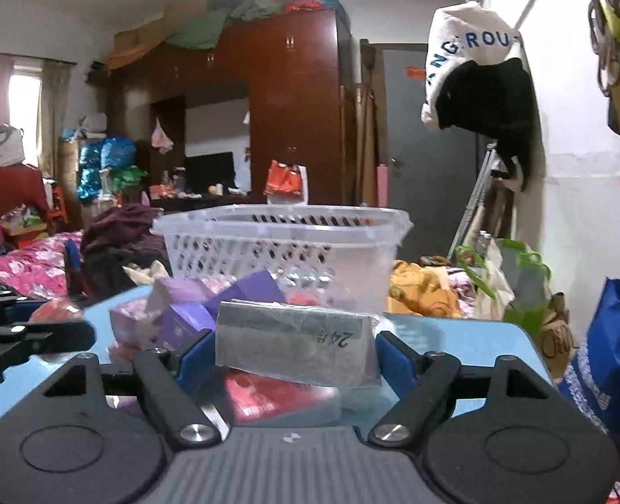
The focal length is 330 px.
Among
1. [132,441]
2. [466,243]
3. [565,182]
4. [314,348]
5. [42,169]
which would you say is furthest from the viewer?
[42,169]

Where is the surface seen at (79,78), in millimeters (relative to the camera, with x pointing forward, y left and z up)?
(2854, 2735, 2105)

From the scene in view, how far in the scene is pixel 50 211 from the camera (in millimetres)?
2586

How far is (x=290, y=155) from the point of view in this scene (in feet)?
8.322

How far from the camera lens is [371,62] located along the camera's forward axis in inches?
103.17

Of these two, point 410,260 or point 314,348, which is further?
point 410,260

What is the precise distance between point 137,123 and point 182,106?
534mm

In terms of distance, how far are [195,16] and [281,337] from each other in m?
3.514

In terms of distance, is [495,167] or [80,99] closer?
[495,167]

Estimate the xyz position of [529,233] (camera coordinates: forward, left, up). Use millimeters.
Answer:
(1172, -924, 81)

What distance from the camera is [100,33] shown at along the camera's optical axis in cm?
288.4

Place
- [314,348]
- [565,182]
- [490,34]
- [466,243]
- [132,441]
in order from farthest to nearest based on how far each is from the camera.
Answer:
1. [466,243]
2. [490,34]
3. [565,182]
4. [314,348]
5. [132,441]

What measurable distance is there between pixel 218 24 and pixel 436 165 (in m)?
2.295

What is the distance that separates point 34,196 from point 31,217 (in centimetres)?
27.6

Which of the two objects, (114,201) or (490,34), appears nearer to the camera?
(490,34)

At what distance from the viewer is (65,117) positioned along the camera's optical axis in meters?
2.808

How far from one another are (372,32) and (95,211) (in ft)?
10.459

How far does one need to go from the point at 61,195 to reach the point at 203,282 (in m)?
3.711

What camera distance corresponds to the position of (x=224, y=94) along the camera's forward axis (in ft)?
9.339

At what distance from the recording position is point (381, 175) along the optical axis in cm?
270.7

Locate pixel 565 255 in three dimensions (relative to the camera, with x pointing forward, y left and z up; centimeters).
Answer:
(83.0, -81.8, -0.7)

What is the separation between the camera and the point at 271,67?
7.899 feet

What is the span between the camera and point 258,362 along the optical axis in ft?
0.408
